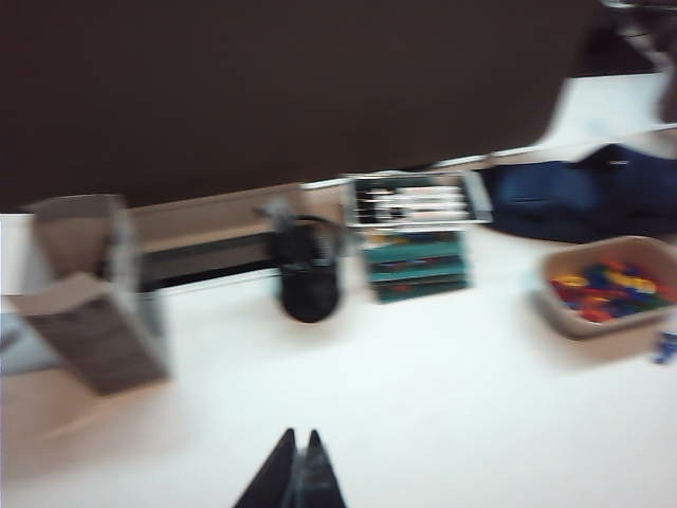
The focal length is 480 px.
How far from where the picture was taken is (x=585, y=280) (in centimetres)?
60.9

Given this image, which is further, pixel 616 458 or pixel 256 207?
pixel 256 207

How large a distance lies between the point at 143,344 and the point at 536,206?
0.52 meters

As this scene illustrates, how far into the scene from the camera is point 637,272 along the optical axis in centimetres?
61.6

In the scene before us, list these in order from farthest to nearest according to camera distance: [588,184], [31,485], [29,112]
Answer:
[588,184] → [29,112] → [31,485]

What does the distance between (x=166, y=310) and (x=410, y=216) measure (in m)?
0.33

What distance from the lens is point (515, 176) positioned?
68.1 centimetres

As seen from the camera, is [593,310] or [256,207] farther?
[256,207]

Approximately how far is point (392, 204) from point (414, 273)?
9.3 cm

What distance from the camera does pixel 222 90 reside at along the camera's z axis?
575 mm

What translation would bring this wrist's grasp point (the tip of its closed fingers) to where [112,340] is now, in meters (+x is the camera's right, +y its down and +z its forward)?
(-0.211, 0.042, 0.358)

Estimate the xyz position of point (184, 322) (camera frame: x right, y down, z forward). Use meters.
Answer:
(-0.198, 0.082, 0.586)

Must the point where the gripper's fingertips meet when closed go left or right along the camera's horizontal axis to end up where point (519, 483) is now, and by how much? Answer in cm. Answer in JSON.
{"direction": "right", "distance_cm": 17.5}

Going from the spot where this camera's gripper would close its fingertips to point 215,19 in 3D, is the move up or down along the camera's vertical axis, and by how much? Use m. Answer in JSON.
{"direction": "up", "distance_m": 0.288}

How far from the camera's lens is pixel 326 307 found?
23.11 inches

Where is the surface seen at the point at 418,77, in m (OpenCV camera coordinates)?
(0.093, -0.233, 0.633)

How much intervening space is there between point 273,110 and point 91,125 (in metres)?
0.21

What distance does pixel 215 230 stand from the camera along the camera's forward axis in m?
0.69

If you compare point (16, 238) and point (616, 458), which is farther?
point (16, 238)

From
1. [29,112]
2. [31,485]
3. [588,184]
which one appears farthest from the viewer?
[588,184]

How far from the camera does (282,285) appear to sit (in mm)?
571

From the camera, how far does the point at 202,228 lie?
2.259 ft

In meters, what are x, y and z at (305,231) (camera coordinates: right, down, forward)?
(-0.050, -0.028, 0.561)

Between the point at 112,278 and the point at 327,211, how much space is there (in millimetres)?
351

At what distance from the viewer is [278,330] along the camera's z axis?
0.58 m

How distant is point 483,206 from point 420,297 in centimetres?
17.1

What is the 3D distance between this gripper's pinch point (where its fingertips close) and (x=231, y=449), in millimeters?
435
